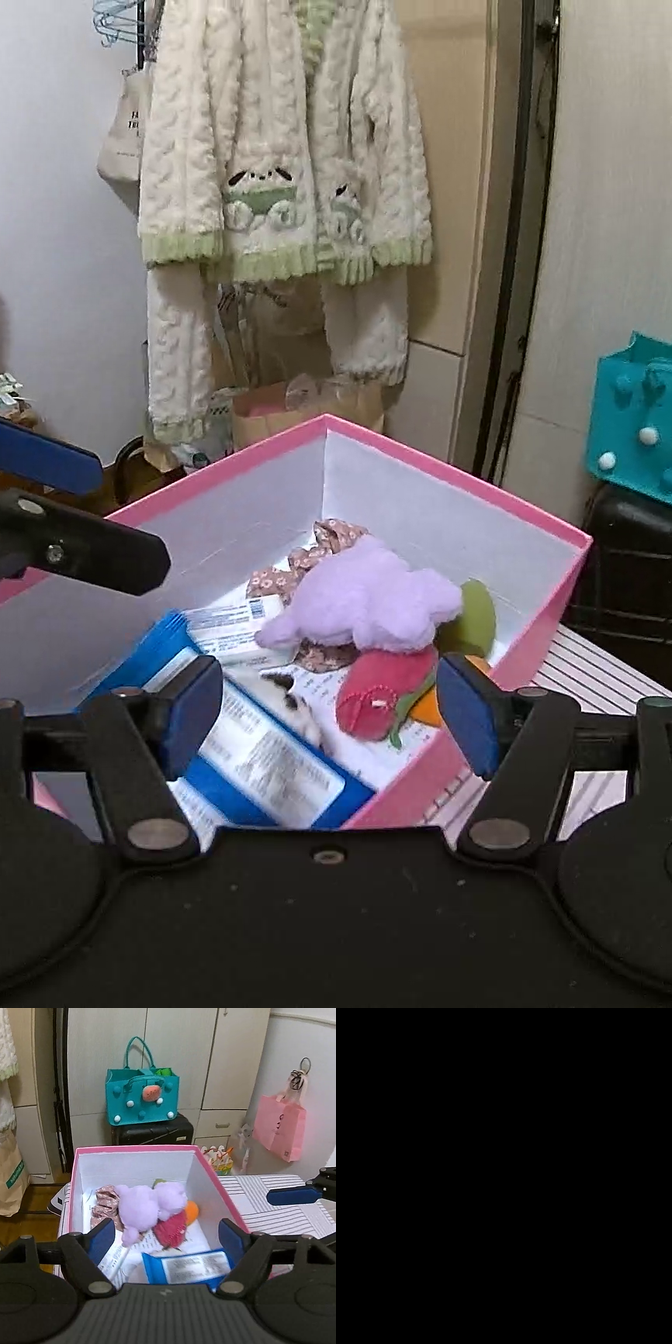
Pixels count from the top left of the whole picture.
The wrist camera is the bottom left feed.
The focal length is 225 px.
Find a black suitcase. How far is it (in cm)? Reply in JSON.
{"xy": [153, 1131], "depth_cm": 92.9}
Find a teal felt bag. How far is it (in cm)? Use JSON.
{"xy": [142, 1100], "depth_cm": 86.4}
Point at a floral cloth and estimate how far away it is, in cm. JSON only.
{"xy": [104, 1199], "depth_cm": 34.4}
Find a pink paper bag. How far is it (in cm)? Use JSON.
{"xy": [279, 1130], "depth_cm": 98.6}
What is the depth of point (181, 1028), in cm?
88.7
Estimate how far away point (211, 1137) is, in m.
1.36
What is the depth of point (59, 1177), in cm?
132.5
